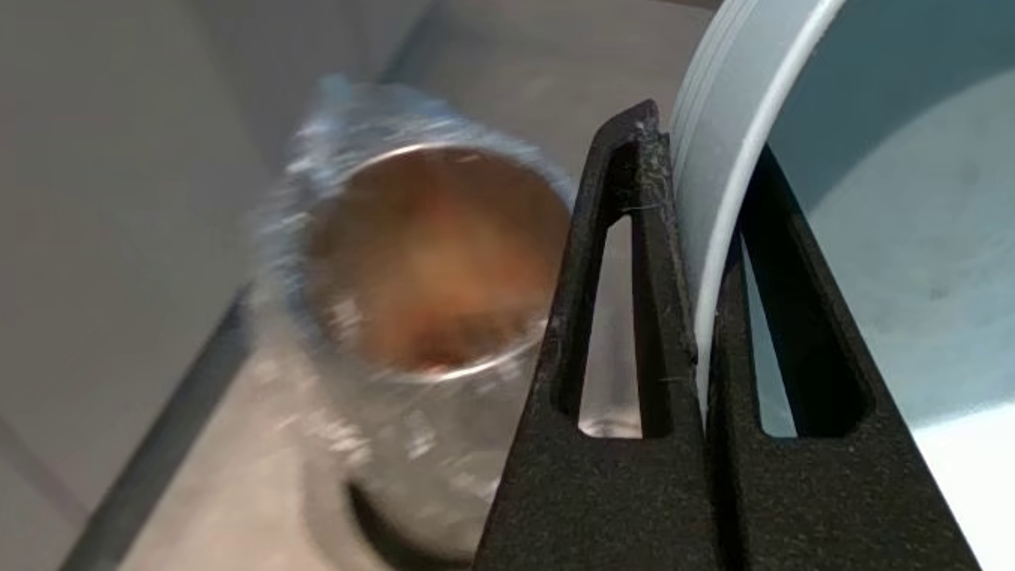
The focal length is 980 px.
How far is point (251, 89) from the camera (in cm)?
78.5
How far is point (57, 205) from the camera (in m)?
0.600
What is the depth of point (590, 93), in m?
1.132
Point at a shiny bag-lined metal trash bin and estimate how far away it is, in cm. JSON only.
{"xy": [412, 293], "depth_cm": 75.4}
